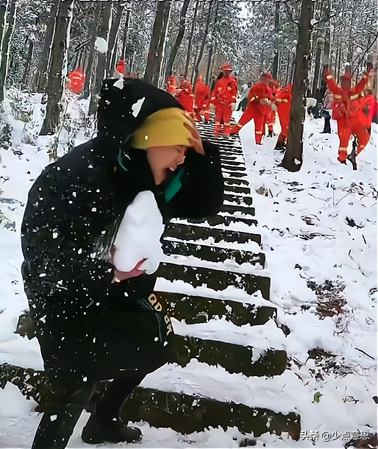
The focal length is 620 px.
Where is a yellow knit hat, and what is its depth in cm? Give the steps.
Position in the image: (163, 129)
Edges: (132, 139), (190, 121)
Size in the image = √((190 − 132)² + (139 − 121)²) = 61 px
Actual size ≈ 21.7 cm
Depth = focal length × actual size / size in the image = 620 × 21.7 / 61 = 220.6 cm
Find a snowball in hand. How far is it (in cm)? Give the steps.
Position in the image: (140, 235)
Edges: (130, 270), (148, 191)
Size in the image = √((148 − 130)² + (270 − 191)²) = 81 px
Actual size ≈ 29.6 cm
Depth = focal length × actual size / size in the image = 620 × 29.6 / 81 = 226.6 cm
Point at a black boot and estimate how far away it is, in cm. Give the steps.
Position in the image: (111, 414)
Edges: (98, 444), (130, 372)
Size in the image = √((130 − 98)² + (444 − 372)²) = 79 px
Actual size ≈ 29.9 cm
Depth = focal length × actual size / size in the image = 620 × 29.9 / 79 = 234.7 cm
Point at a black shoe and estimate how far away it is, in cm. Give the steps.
Position in the image: (109, 433)
Edges: (81, 432), (141, 435)
Size in the image = √((141 − 81)² + (435 − 432)²) = 60 px
Actual size ≈ 22.8 cm
Depth = focal length × actual size / size in the image = 620 × 22.8 / 60 = 235.6 cm
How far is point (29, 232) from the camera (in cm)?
214.9
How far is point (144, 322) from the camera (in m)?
2.283
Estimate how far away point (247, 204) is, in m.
2.852
